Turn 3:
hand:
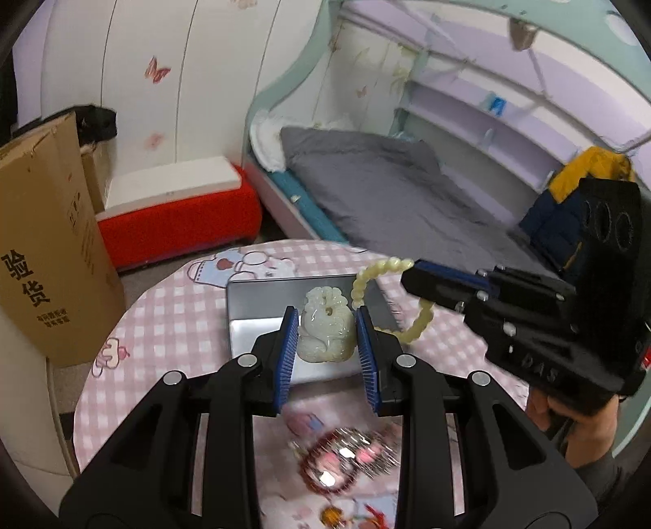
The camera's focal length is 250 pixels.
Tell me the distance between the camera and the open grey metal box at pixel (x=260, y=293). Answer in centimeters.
around 20.2cm
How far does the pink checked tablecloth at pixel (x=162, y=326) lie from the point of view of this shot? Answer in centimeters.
around 20.9cm
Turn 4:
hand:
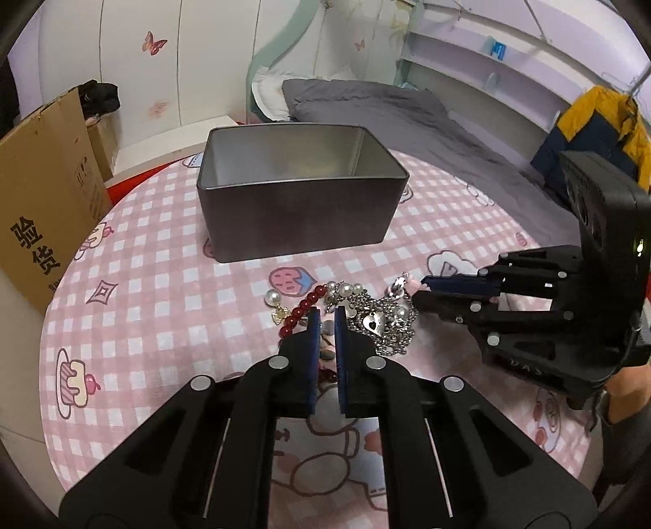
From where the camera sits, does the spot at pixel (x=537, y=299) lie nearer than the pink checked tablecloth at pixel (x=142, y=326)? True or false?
false
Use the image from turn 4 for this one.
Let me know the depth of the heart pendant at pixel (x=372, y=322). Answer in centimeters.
around 15.3cm
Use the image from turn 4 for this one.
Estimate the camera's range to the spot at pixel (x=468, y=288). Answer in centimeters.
around 15.0cm
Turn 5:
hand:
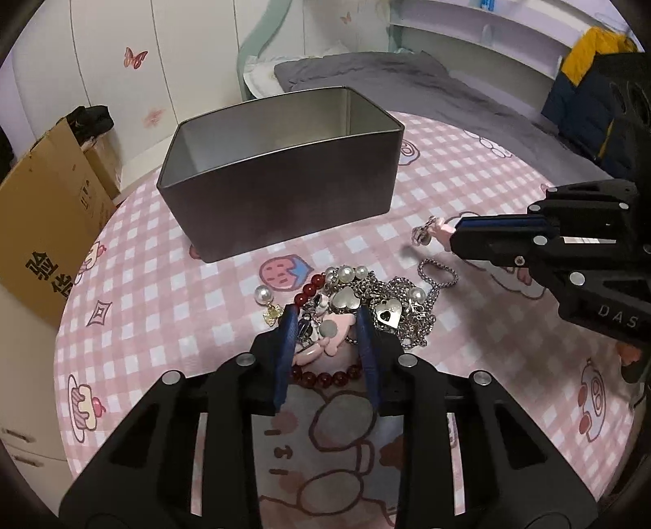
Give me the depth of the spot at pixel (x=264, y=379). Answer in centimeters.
around 7.1cm
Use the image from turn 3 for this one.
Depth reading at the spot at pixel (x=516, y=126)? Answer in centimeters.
around 103.8cm
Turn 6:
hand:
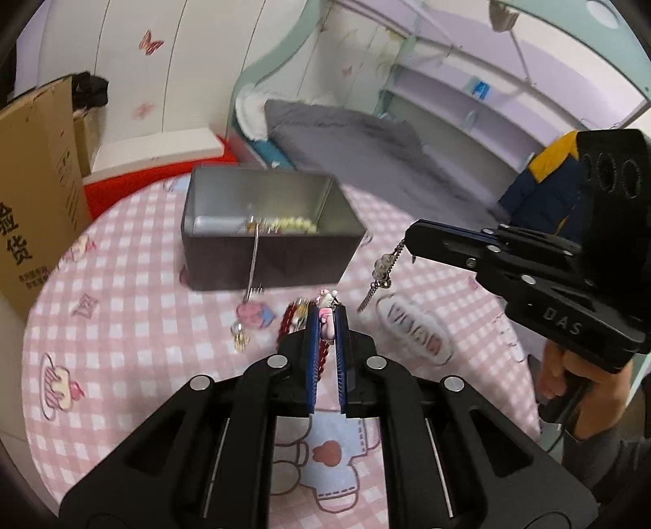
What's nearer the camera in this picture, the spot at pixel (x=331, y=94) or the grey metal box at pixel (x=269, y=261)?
the grey metal box at pixel (x=269, y=261)
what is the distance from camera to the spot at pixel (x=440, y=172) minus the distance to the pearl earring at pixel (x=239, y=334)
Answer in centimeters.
around 108.0cm
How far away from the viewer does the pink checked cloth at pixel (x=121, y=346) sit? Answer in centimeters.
around 12.9cm
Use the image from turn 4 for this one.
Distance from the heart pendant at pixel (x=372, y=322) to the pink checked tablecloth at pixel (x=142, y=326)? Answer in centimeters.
around 15.4cm
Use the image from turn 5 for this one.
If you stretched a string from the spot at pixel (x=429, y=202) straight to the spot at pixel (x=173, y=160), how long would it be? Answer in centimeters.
around 18.8cm
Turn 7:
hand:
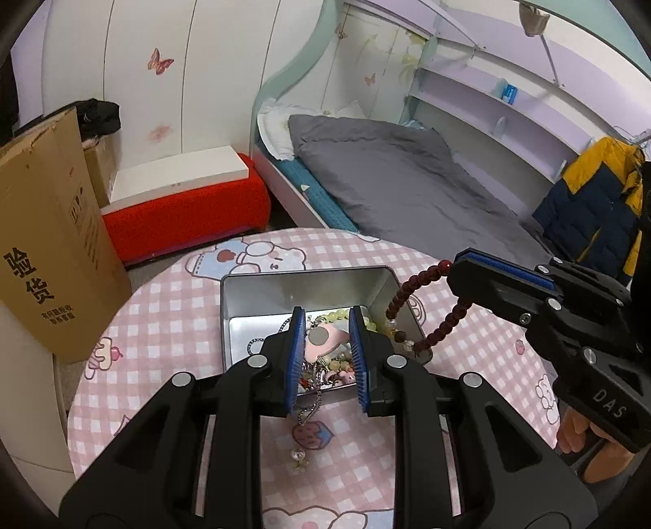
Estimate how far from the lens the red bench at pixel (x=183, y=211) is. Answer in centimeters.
around 90.0cm
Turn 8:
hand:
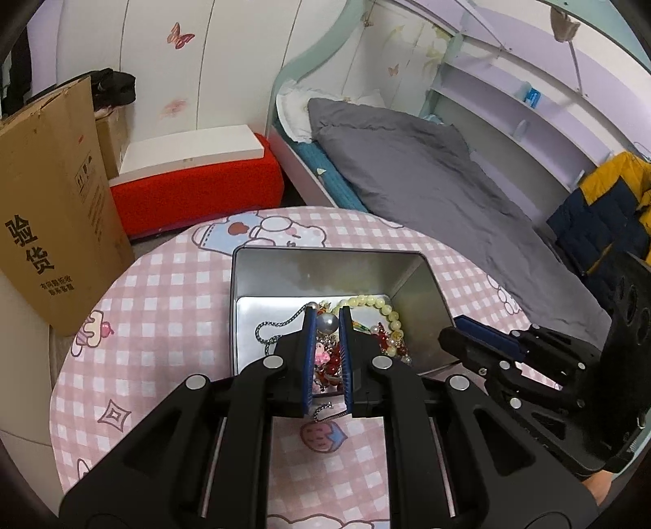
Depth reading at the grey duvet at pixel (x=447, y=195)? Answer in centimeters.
around 86.2cm
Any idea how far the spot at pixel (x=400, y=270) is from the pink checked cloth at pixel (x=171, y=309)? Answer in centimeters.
around 19.2cm
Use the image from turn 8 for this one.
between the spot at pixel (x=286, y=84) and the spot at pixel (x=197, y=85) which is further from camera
the spot at pixel (x=286, y=84)
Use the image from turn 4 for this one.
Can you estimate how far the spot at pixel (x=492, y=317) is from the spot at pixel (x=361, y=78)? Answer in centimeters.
around 177.2cm
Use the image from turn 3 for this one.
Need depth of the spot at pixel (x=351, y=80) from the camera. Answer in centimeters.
around 128.3cm
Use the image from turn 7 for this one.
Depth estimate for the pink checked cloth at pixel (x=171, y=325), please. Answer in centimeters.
around 19.4cm
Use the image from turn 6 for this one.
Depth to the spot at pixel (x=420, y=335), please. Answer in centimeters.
around 22.8cm
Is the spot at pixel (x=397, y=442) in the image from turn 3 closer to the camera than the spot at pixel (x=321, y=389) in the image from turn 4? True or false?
false
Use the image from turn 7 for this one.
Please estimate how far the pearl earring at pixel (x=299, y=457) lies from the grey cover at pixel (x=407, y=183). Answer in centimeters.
around 98.8cm
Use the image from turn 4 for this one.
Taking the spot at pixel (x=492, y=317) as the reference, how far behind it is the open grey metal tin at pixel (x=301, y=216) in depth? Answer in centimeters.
around 4.8cm
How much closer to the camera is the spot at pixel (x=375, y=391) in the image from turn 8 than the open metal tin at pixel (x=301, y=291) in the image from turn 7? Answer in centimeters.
14.1cm
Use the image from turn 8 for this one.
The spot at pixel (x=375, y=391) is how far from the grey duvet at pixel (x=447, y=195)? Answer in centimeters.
around 94.0cm
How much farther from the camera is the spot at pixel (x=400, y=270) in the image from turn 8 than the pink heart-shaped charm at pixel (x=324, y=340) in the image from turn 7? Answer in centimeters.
8.3cm
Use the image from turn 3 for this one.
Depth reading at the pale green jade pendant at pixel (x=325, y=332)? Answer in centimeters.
around 11.7cm
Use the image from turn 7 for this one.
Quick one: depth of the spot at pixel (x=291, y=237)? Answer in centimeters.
around 30.7cm
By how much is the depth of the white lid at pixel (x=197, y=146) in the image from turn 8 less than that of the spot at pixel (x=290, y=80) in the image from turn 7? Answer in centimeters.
15.9cm
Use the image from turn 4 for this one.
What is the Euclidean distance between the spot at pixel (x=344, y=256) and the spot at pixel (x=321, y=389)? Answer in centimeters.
around 10.3cm
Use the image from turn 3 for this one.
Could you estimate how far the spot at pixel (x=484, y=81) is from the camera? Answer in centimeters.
around 110.7cm
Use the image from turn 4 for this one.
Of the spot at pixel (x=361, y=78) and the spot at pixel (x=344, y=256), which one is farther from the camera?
the spot at pixel (x=361, y=78)
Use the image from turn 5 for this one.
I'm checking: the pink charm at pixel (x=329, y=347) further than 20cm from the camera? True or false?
false
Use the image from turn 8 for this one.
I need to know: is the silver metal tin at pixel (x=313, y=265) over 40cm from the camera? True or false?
false
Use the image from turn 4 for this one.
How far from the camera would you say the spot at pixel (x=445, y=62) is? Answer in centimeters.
around 118.5cm
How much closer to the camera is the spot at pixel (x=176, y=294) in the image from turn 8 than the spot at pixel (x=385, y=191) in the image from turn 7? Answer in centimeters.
70.6cm
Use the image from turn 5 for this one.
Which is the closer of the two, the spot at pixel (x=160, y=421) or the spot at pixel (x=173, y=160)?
the spot at pixel (x=160, y=421)
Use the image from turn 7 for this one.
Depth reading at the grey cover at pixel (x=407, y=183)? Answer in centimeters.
around 96.3cm
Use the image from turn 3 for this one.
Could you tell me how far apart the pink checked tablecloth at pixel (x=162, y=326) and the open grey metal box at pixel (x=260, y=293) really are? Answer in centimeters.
around 12.0cm
